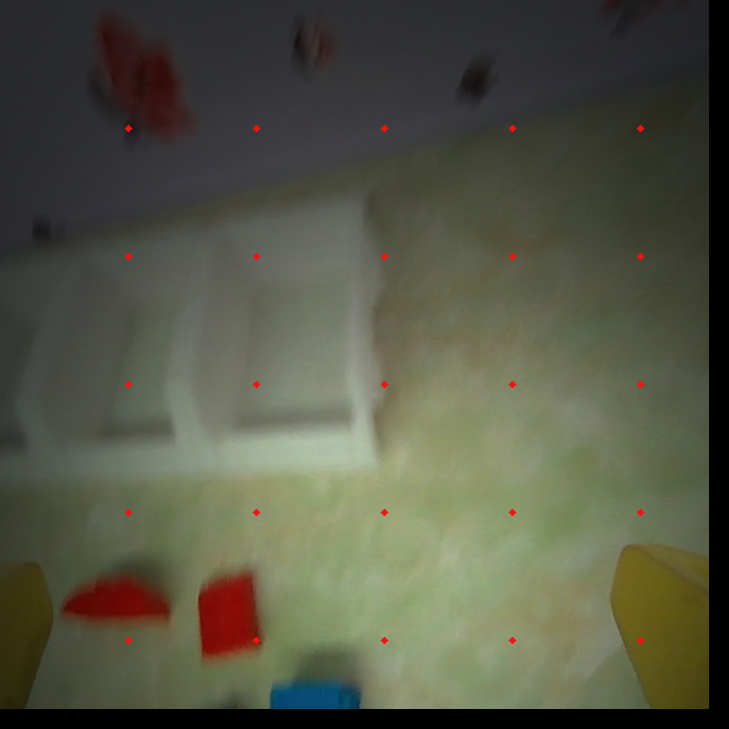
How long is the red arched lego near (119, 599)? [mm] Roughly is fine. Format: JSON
{"answer_mm": 62}
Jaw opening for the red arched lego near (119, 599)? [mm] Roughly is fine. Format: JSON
{"answer_mm": 27}
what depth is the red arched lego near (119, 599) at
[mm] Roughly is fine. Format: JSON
{"answer_mm": 360}
